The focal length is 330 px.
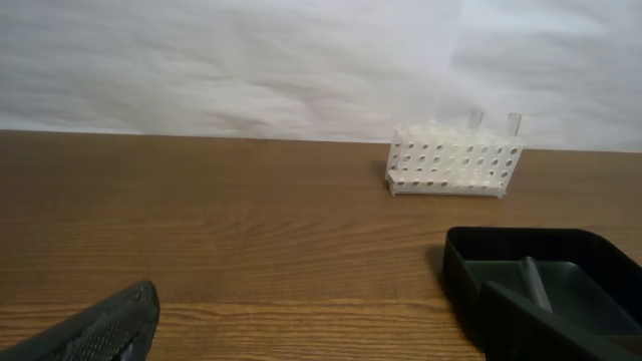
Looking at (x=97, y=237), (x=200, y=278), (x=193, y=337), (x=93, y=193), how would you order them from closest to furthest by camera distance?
(x=193, y=337) < (x=200, y=278) < (x=97, y=237) < (x=93, y=193)

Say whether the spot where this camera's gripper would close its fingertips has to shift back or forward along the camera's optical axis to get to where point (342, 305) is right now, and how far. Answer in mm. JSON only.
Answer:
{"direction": "forward", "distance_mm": 211}

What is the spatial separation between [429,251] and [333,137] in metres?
0.32

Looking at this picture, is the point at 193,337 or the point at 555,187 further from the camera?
the point at 555,187

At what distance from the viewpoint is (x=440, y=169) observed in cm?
48.1

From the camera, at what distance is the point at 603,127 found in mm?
665

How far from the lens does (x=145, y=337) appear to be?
0.09m

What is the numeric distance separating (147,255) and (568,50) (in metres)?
0.74

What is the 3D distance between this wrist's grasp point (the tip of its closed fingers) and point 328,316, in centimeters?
21.9

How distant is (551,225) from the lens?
447 mm

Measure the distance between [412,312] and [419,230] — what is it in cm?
13.4

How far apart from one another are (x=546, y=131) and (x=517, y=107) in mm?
96

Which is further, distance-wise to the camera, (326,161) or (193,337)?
(326,161)

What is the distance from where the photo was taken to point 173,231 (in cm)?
38.4

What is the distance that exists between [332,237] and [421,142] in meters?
0.19

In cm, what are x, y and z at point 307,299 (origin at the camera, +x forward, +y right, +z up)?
(31.1, -0.6, -11.3)

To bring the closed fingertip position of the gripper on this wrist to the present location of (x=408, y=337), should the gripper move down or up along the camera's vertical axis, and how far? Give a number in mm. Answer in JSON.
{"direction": "down", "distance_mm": 101}

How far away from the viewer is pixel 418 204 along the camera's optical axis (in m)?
0.47

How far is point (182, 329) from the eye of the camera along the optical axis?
27.5 cm

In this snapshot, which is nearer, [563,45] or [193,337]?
[193,337]

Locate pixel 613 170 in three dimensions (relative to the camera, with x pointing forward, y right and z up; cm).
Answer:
(62.1, 57.7, 2.0)

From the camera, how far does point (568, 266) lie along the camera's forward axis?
1.225 ft

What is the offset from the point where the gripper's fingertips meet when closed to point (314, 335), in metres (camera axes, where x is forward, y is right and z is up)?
(0.182, 0.000, -0.097)

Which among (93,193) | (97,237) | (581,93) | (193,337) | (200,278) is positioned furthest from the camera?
(581,93)

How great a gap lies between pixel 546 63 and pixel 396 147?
14.29 inches

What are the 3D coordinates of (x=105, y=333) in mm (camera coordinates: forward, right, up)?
(77, -50, -36)

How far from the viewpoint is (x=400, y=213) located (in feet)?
1.47
